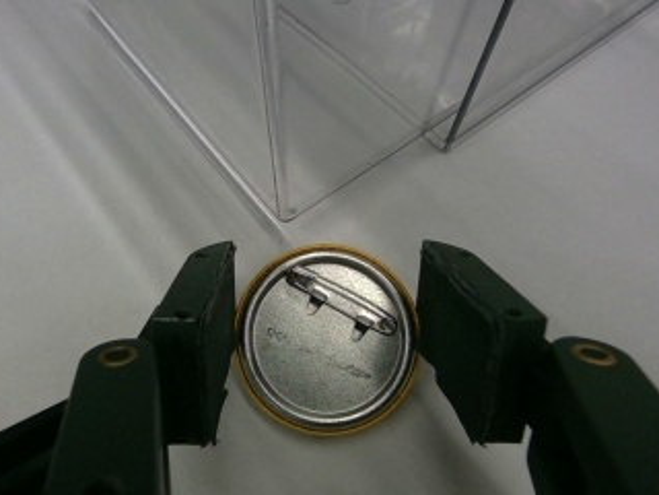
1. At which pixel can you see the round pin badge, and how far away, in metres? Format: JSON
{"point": [328, 339], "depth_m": 0.09}
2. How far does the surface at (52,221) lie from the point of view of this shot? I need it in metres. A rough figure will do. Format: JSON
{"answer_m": 0.13}
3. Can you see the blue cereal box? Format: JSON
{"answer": false}
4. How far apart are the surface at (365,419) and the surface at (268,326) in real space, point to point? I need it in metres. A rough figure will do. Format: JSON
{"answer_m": 0.03}
